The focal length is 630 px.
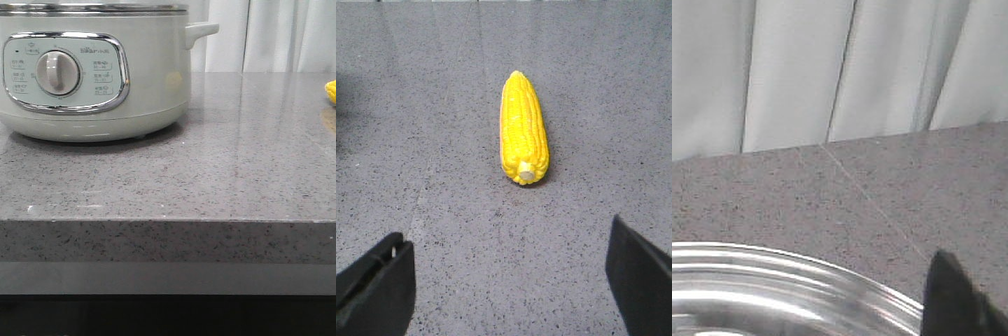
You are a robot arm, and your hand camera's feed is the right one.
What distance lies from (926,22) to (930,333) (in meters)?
0.55

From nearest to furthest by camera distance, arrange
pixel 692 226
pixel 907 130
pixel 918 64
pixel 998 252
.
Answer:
pixel 692 226
pixel 998 252
pixel 918 64
pixel 907 130

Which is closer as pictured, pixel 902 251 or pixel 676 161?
pixel 902 251

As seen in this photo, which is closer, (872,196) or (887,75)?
(872,196)

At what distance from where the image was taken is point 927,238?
531 mm

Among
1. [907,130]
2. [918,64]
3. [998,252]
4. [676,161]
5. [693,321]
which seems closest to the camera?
[693,321]

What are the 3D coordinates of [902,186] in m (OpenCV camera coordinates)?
(0.058, 0.017, 0.596)

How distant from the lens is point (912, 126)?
698 mm

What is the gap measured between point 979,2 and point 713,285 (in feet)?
1.56

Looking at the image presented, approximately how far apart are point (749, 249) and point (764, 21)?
1.049ft

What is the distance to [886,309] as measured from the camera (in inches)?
9.63

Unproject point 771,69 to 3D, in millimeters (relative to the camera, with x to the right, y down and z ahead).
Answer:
(-61, -89, 564)

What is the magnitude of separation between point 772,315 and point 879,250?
26.3 centimetres

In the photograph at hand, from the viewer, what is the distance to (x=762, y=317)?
0.25 m

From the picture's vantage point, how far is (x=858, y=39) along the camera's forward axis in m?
0.59

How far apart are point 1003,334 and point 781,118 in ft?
1.71

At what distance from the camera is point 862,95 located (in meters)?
0.64

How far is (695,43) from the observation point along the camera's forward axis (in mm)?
517

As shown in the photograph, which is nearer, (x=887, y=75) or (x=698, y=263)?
(x=698, y=263)

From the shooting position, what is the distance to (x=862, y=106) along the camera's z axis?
64.4 cm

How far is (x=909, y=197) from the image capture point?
0.58 m

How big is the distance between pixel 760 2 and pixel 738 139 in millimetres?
133

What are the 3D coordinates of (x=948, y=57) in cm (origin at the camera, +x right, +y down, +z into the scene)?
(11.0, -11.3, 66.7)
